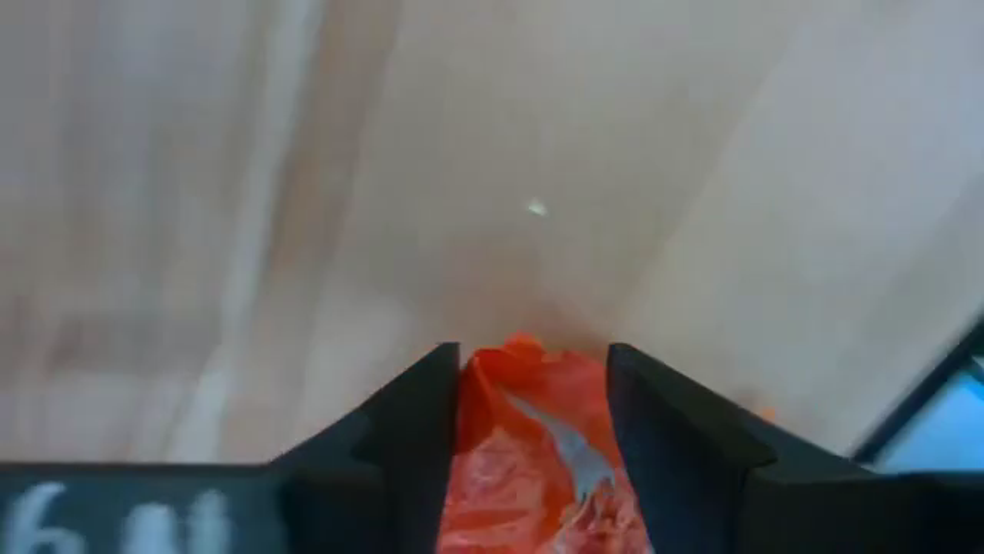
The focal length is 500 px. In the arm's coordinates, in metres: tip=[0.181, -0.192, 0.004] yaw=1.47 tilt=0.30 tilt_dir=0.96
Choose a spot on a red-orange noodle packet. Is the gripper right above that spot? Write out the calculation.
Red-orange noodle packet: at (529, 447)
Spot straight below the gripper: (541, 368)
Gap right in the picture ≈ -0.006 m
Gap up in the picture ≈ -0.011 m
Picture right, in the arm's axes = (cos(yaw), sin(yaw)) = (cos(1.47), sin(1.47)) = (0.101, 0.995)
Picture up, in the arm's axes = (-sin(yaw), cos(yaw)) = (-0.995, 0.101)
Move = gap right · picture right + gap up · picture up = -0.006 · (0.101, 0.995) + (-0.011) · (-0.995, 0.101) = (0.010, -0.007) m
Target = tip + move = (0.181, -0.192) + (0.010, -0.007) = (0.191, -0.199) m
Length of the move = √(0.010² + (-0.007)²) = 0.012 m
Lined up (within 0.02 m)? 0.012 < 0.02, so yes
